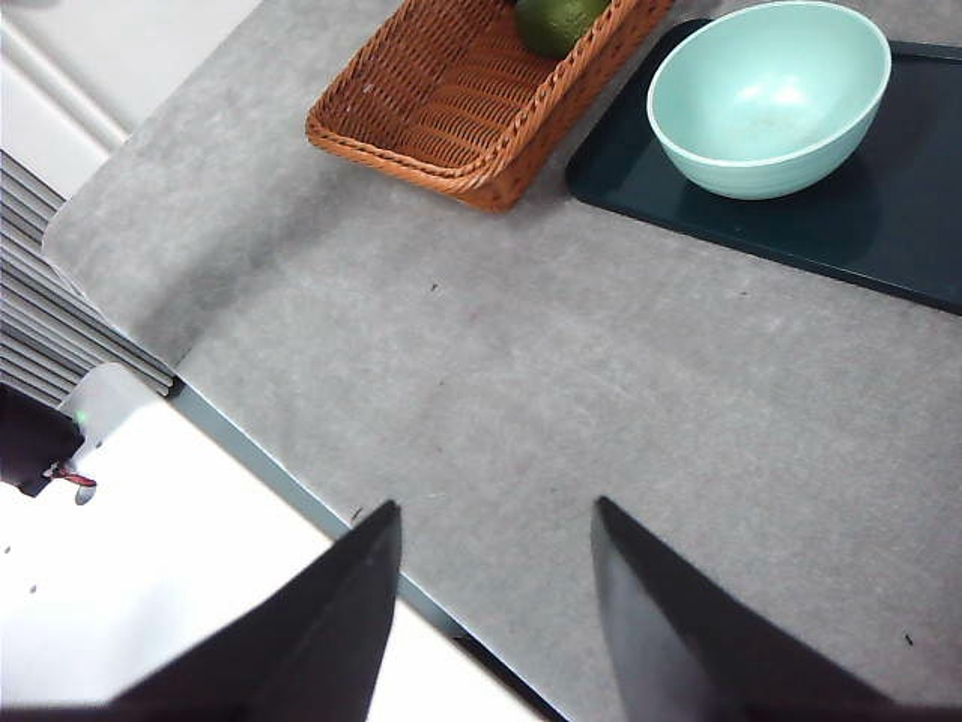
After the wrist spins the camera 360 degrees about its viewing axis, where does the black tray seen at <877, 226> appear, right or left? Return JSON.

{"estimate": "right"}

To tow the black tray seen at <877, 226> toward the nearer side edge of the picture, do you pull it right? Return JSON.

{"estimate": "yes"}

